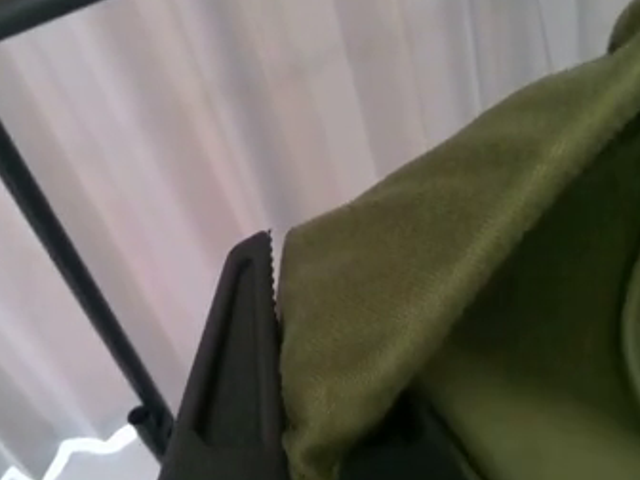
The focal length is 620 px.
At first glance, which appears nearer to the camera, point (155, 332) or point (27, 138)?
point (27, 138)

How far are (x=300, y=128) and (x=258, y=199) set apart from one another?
16.2cm

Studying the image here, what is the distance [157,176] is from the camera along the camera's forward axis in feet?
3.73

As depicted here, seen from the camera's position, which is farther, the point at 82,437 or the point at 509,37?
the point at 82,437

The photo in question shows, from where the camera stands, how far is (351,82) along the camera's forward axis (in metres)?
1.12

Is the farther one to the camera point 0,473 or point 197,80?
point 0,473

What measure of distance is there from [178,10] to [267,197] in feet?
1.27

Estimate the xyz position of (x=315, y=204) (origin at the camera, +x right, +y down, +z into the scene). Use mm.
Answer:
(-12, -69, 1253)

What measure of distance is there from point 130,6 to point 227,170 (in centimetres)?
34.1

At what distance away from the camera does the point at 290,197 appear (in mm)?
1231

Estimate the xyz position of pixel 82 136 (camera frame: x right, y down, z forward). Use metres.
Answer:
(-0.417, -0.184, 1.055)

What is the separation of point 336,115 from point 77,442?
1.00 meters

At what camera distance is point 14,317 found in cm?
119.5

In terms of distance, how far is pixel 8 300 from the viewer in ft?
3.83

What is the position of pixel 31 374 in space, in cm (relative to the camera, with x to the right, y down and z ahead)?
(-64.0, 29.9, 128.9)

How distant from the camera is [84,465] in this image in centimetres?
142.8

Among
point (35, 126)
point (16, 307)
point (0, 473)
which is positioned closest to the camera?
point (35, 126)

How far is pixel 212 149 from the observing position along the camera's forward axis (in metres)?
1.14

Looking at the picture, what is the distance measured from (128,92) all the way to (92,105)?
6.7 cm

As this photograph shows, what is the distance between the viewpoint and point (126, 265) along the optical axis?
1234mm

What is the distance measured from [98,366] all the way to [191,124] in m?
0.60

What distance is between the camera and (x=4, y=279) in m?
1.14

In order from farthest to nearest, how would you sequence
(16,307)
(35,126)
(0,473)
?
1. (0,473)
2. (16,307)
3. (35,126)
